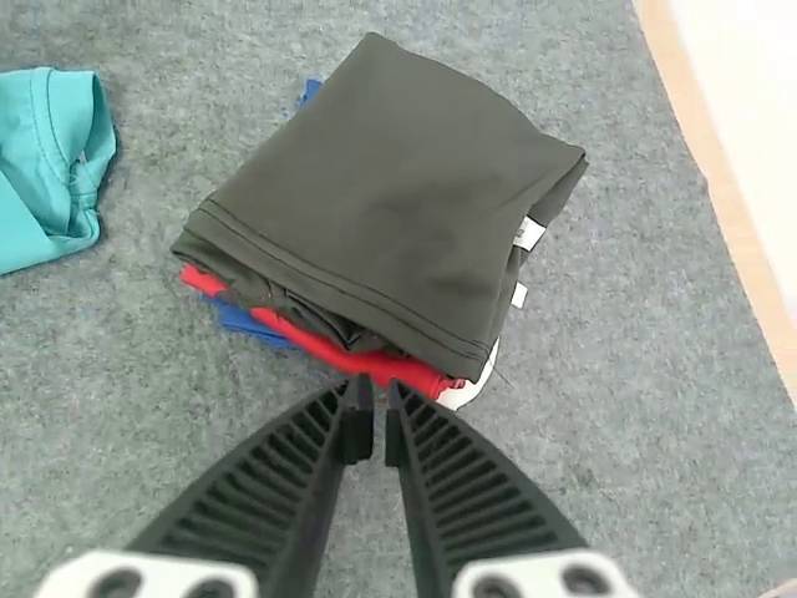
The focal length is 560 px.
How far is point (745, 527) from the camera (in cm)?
35.9
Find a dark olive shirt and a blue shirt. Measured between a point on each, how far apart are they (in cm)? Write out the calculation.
Dark olive shirt: pixel (399, 199), depth ~ 27.9 cm
Blue shirt: pixel (243, 319), depth ~ 29.6 cm
Difference in the image plane ~ 10.1 cm
Depth difference = 29.6 - 27.9 = 1.7 cm
Straight-line distance = sqrt(difference in the image plane**2 + depth difference**2) = sqrt(10.1**2 + 1.7**2) = 10.2 cm
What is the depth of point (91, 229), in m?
0.295
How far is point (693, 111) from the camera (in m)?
0.459
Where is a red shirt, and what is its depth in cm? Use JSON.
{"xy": [311, 339], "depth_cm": 28.3}
